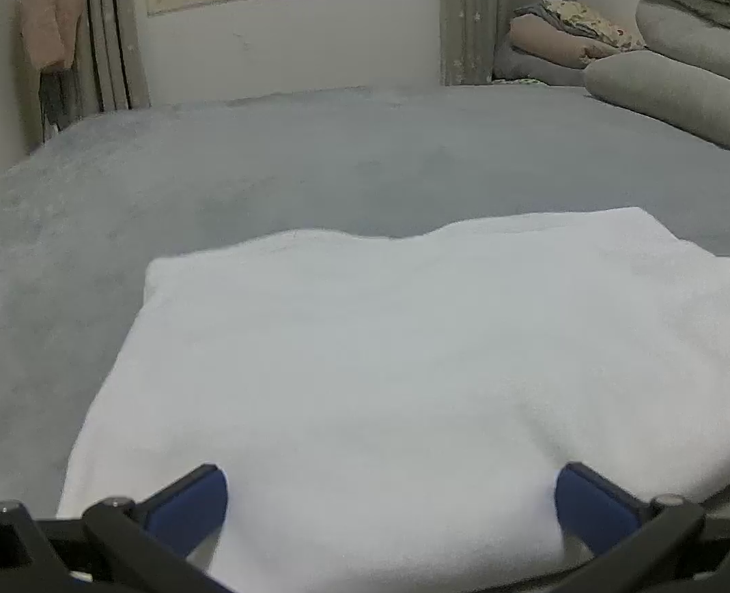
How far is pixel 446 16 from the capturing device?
222.4cm

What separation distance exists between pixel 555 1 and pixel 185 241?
2592 mm

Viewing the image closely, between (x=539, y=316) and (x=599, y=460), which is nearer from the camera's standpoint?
(x=599, y=460)

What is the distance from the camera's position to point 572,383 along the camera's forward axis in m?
0.17

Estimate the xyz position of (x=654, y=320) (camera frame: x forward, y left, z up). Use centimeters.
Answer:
(19.4, -12.5, -0.8)

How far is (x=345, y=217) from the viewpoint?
44.5cm

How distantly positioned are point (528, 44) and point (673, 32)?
4.050 feet

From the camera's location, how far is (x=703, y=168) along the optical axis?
1.851 ft

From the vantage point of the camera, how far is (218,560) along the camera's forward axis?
0.13 metres

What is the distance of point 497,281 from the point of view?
9.21 inches

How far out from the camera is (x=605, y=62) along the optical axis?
117.0cm

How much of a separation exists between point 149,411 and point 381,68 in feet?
8.18

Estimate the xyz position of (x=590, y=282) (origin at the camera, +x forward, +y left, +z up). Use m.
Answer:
(0.227, -0.108, 0.009)

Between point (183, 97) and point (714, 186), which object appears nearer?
point (714, 186)

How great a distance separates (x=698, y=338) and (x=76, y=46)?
240.0 cm

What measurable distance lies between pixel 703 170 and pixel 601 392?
580 millimetres

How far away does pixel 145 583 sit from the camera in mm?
65

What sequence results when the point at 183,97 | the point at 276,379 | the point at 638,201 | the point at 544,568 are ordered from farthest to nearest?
the point at 183,97
the point at 638,201
the point at 276,379
the point at 544,568

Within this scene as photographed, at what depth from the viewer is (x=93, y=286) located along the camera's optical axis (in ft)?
1.23

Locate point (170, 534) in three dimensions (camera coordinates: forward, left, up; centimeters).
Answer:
(10.2, 4.6, -5.4)

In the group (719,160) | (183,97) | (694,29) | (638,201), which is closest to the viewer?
(638,201)

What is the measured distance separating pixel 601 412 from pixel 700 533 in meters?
0.08

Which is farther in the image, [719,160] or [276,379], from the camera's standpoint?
[719,160]
